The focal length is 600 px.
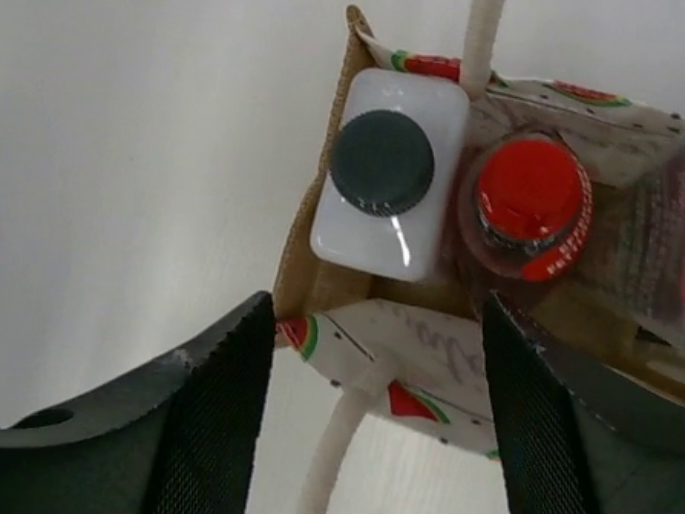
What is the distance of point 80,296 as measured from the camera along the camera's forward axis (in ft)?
1.379

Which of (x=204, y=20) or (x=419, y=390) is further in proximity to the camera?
(x=204, y=20)

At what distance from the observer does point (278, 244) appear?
1.276ft

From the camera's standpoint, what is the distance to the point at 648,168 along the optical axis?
209mm

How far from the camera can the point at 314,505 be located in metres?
0.370

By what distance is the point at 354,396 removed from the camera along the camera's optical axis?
220mm

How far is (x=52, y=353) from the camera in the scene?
1.385 feet

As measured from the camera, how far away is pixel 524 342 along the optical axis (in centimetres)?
10.7

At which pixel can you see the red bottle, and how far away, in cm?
(527, 201), 15.8 cm

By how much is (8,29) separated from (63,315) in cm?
21.8

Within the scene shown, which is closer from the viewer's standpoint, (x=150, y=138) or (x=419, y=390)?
(x=419, y=390)

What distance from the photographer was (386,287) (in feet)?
1.101

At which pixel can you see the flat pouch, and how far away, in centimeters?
(675, 238), 17.5 centimeters

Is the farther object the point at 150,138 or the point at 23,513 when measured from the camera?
the point at 150,138

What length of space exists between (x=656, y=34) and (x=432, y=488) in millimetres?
302

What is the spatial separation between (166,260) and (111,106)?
0.386ft

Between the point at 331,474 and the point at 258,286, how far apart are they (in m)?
0.123

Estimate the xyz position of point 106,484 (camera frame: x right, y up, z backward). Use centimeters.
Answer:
(-2.4, -2.3, -6.4)

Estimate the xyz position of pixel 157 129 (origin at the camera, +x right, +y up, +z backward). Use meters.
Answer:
(-0.126, 0.087, -0.416)
